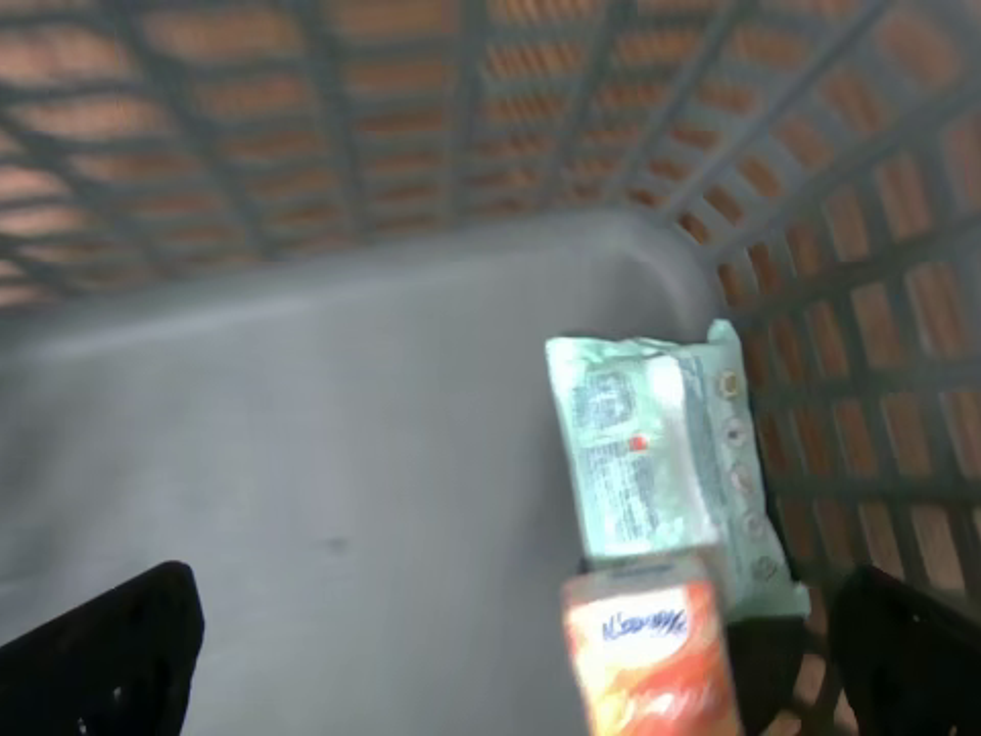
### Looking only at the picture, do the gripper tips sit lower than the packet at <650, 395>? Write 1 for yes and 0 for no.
1.

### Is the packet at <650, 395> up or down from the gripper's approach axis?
Shift down.

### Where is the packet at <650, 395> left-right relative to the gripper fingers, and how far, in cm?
My estimate is 5.4 cm right.

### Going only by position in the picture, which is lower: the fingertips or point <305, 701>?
Point <305, 701> is lower in the picture.

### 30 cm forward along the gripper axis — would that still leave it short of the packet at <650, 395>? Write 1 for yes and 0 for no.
0

